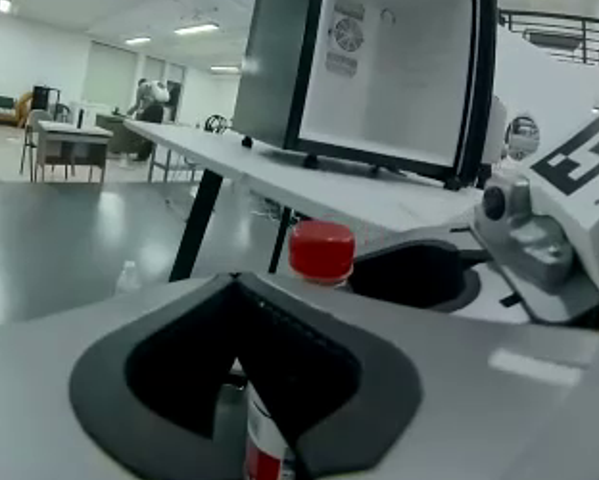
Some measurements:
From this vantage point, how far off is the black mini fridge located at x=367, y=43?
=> approximately 0.61 m
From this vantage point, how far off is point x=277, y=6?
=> approximately 0.43 m
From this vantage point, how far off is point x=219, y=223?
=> approximately 2.37 m
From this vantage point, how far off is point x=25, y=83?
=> approximately 3.79 m
